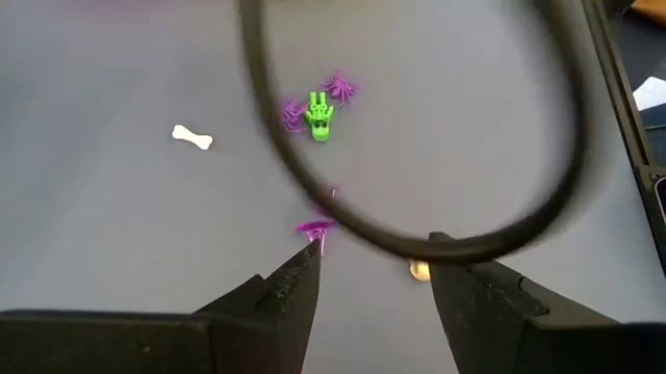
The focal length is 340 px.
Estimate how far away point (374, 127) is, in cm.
23.8
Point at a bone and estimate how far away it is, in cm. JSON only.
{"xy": [181, 134], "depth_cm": 21.5}
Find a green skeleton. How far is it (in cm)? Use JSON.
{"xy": [319, 112], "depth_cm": 22.6}
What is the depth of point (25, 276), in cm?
17.6
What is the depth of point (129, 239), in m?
0.190
